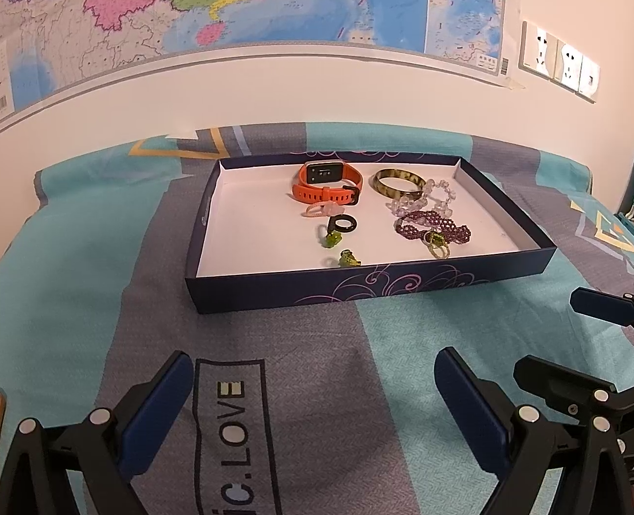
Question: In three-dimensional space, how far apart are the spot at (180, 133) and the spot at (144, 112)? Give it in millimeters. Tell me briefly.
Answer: It comes to 65 millimeters.

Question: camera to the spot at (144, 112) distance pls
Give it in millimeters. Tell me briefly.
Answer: It's roughly 324 millimeters from the lens.

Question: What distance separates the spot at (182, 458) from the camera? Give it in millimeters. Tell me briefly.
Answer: 112 millimeters, roughly.

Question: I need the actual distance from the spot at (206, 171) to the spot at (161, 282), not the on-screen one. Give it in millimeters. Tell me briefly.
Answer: My estimate is 221 millimeters.

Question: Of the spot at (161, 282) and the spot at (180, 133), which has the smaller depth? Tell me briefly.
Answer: The spot at (161, 282), I think.

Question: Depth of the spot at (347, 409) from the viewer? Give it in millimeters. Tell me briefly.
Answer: 141 millimeters.

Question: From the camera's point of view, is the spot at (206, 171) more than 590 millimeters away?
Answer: no

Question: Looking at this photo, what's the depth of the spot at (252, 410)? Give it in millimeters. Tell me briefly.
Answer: Approximately 138 millimeters.

